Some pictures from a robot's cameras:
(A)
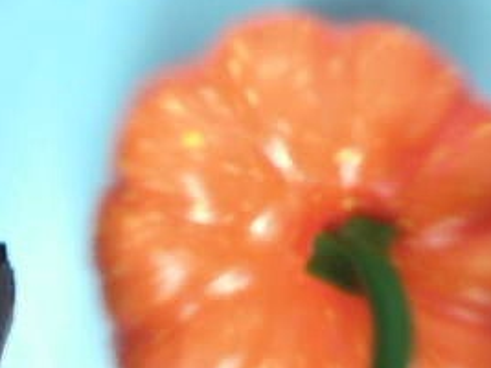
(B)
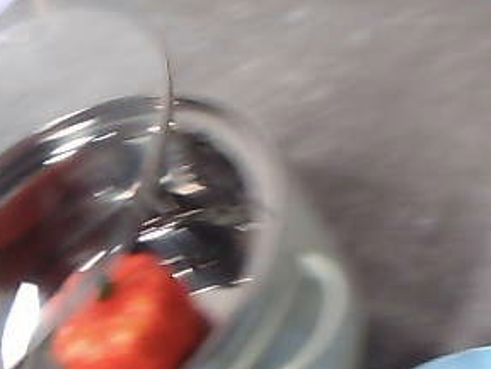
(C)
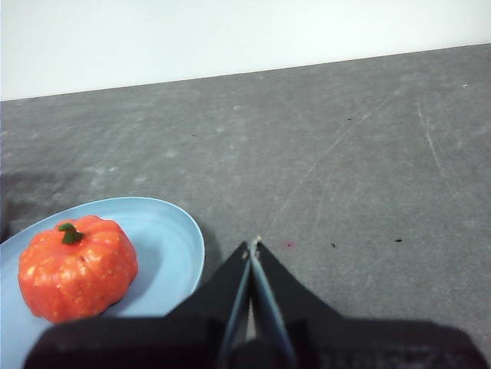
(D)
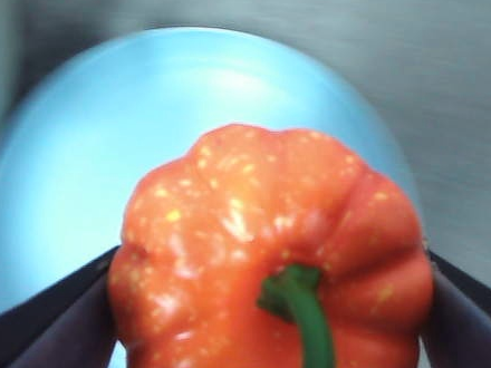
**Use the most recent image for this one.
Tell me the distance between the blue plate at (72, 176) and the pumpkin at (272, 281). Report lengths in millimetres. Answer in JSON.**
{"answer_mm": 194}

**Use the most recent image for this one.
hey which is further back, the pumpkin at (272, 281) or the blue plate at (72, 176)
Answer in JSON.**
{"answer": "blue plate"}

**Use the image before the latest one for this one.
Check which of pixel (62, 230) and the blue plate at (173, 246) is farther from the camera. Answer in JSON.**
{"answer": "blue plate at (173, 246)"}

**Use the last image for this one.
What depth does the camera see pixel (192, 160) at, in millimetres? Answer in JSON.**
{"answer_mm": 114}

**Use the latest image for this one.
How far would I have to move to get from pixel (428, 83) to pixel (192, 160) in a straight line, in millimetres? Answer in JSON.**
{"answer_mm": 211}

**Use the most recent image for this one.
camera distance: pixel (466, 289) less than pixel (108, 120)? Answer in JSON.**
{"answer": true}

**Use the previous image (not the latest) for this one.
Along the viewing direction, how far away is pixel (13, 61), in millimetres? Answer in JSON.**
{"answer_mm": 742}

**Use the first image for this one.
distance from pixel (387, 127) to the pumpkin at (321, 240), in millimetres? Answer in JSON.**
{"answer_mm": 19}

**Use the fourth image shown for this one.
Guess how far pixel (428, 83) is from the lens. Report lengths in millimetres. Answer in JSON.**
{"answer_mm": 282}

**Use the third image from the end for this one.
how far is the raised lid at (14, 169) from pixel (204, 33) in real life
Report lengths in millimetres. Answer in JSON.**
{"answer_mm": 325}

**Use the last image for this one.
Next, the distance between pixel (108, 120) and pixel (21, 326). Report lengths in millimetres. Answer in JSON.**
{"answer_mm": 190}

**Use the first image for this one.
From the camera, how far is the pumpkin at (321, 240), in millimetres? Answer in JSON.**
{"answer_mm": 120}

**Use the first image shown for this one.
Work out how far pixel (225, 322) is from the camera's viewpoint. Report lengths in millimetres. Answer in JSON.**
{"answer_mm": 122}

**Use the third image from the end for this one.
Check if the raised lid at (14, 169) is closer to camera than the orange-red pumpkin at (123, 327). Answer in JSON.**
{"answer": false}

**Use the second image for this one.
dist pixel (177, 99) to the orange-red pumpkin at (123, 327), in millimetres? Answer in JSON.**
{"answer_mm": 134}

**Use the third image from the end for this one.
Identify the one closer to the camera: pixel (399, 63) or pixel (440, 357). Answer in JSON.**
{"answer": "pixel (440, 357)"}

